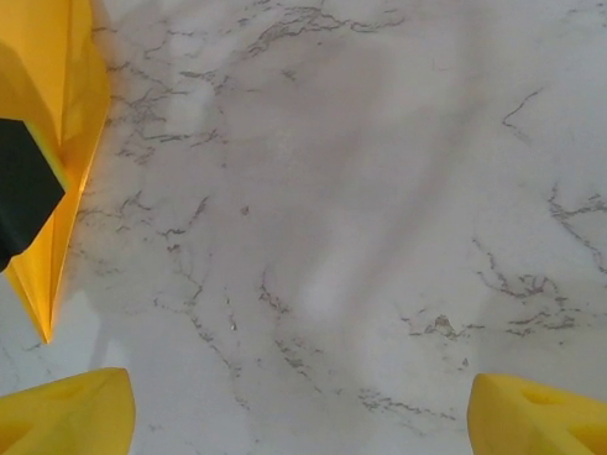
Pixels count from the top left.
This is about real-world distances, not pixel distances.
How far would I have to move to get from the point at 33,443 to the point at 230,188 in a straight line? As the crow flies, the point at 33,443 to the point at 230,188 is 13.7 centimetres.
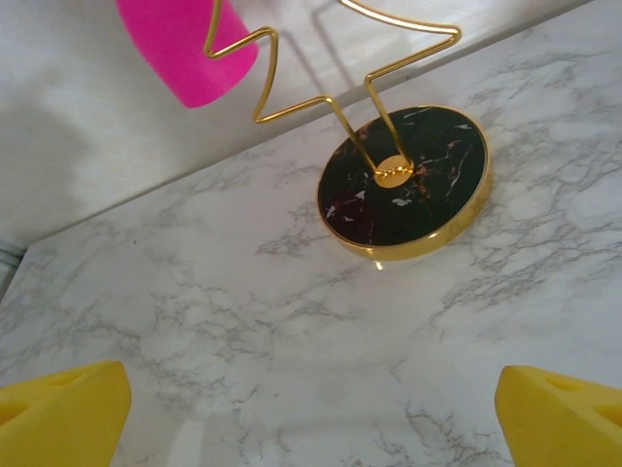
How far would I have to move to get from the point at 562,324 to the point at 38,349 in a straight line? As the crow flies, the point at 562,324 to the point at 38,349 is 61.0 centimetres.
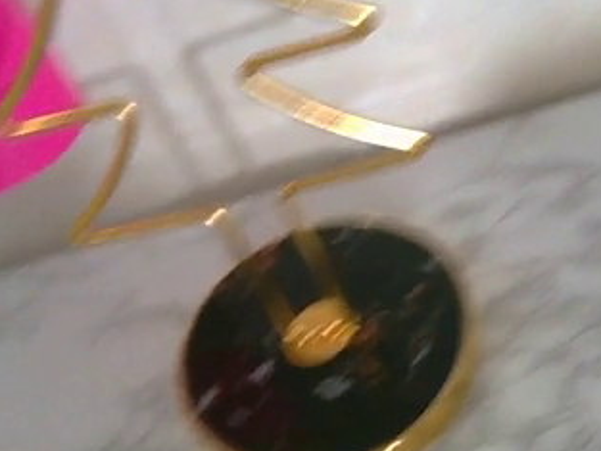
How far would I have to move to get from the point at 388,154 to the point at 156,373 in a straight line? As the crow flies, the point at 388,154 to the point at 156,373 is 19.6 centimetres.
